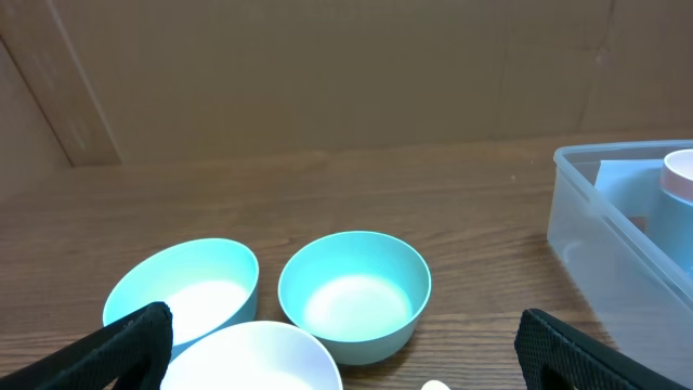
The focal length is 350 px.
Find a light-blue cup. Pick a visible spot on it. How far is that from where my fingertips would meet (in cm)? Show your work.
Where the fingertips would meet: pixel (344, 320), depth ≈ 9.5 cm
Light-blue cup: pixel (354, 281), depth ≈ 33.2 cm
Forward = object depth - fingertip depth = 33.2 - 9.5 = 23.7 cm
Right of the fingertips ≈ 0.7 cm
Down from the fingertips ≈ 4.6 cm
Total distance = sqrt(forward^2 + right^2 + down^2) = sqrt(23.7^2 + 0.7^2 + 4.6^2) = 24.2 cm
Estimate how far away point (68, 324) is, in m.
0.32
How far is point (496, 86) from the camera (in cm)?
55.7
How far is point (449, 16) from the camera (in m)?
0.51
